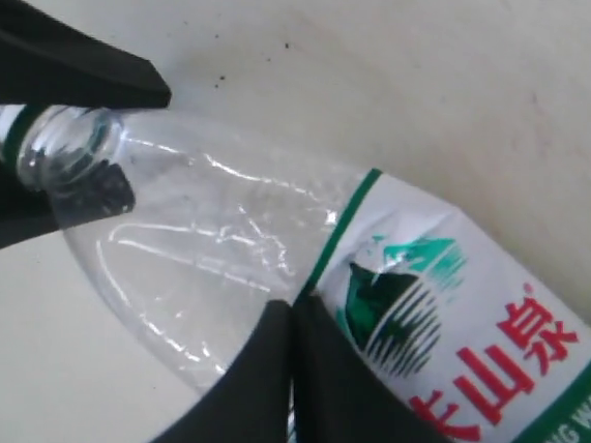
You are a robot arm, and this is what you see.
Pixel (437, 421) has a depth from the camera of 4 inches.
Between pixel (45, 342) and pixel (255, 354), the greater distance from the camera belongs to pixel (45, 342).
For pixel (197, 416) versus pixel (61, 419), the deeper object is pixel (61, 419).
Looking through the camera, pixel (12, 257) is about 7 inches away.
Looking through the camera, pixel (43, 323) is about 7 inches away.
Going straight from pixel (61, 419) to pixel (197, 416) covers 6 inches.
